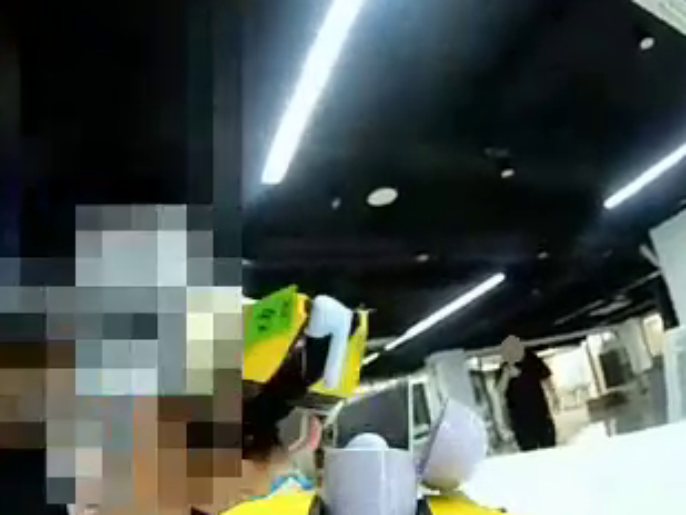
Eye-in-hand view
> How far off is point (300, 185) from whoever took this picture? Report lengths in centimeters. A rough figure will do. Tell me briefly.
The distance from the camera to point (300, 185) is 329 cm.
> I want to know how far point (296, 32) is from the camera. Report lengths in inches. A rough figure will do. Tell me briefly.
From where the picture was taken, point (296, 32) is about 84 in away.
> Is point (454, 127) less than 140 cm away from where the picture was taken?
no
